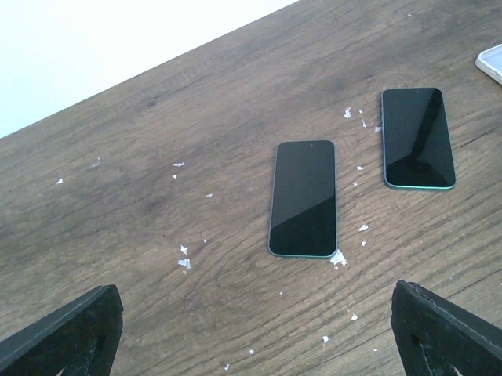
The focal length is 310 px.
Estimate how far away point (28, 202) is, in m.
0.435
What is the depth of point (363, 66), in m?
0.443
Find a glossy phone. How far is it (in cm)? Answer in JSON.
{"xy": [303, 195], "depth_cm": 34.5}
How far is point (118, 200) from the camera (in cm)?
40.5
